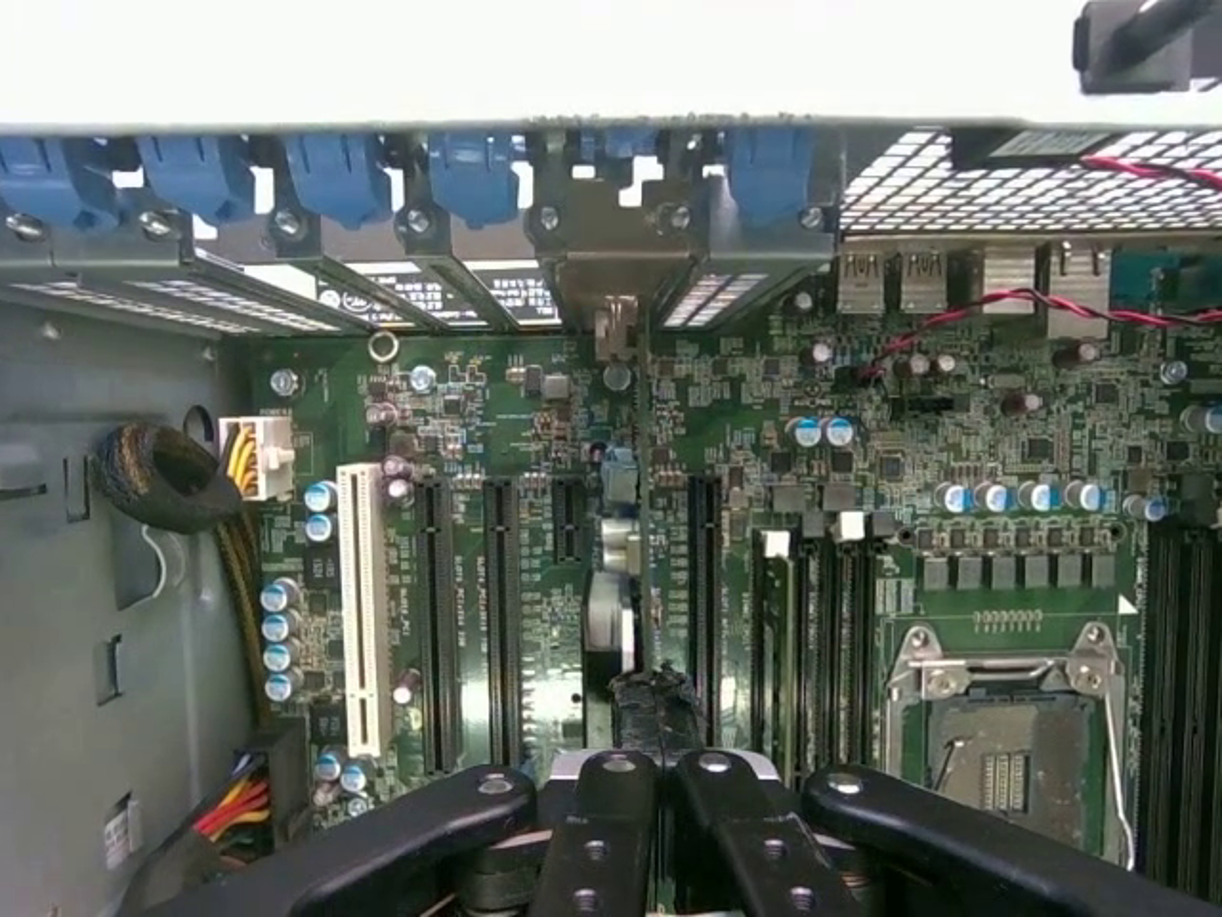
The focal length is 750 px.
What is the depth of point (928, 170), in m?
0.139
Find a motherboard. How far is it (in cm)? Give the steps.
Position in the image: (884, 554)
Edges: (261, 540), (1148, 580)
Apparent span = sqrt((1148 - 261)**2 + (580 - 540)**2) = 888 px
Real span ~ 27.5 cm
Depth = focal length * real span / apparent span = 750 * 27.5 / 888 = 23.2 cm
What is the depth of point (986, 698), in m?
0.233
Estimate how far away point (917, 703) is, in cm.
23.3
